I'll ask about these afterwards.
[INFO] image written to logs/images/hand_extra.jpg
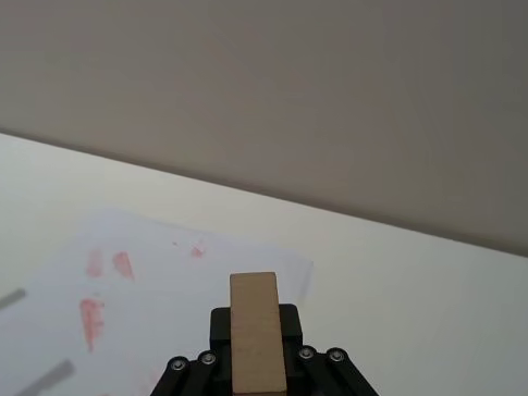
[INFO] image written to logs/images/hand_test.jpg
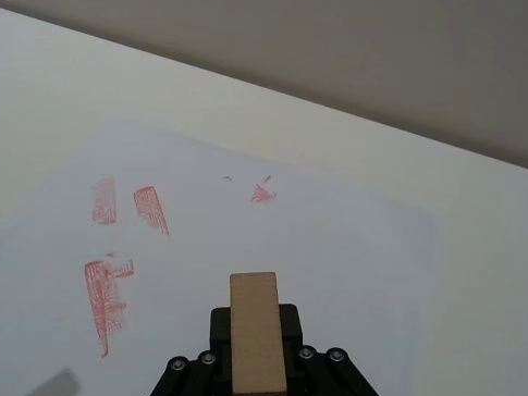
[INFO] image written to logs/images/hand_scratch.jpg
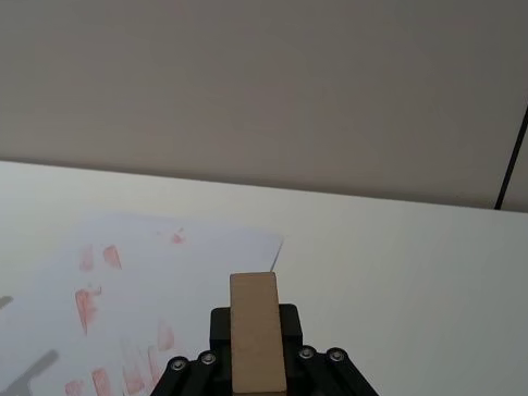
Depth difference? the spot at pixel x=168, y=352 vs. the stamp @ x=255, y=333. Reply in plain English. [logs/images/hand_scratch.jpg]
The gap is 16 centimeters.
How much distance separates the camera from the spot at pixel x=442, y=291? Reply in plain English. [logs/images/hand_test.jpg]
It's about 21 centimeters away.
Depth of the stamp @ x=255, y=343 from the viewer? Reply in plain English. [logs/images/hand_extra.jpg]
Around 14 centimeters.
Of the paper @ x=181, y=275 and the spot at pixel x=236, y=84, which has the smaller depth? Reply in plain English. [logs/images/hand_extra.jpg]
The paper @ x=181, y=275 is in front.
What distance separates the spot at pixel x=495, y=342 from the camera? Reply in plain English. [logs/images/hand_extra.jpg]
Somewhere near 30 centimeters.
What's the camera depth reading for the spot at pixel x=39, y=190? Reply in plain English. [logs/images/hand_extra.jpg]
Depth: 40 centimeters.
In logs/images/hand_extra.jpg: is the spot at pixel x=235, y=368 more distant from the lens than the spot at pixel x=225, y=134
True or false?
false
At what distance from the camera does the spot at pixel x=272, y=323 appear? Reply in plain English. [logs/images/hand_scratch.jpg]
Approximately 15 centimeters.
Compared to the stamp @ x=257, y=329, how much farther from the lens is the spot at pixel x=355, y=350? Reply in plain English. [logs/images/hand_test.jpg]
About 4 centimeters.
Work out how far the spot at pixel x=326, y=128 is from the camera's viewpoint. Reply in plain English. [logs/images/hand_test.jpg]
Depth: 28 centimeters.
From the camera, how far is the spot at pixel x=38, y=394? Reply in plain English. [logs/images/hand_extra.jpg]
Maybe 26 centimeters.
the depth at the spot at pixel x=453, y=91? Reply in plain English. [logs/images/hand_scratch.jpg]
36 centimeters from the camera.
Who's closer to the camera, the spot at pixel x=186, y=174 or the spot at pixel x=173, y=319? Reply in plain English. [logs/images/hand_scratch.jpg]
The closer one is the spot at pixel x=173, y=319.
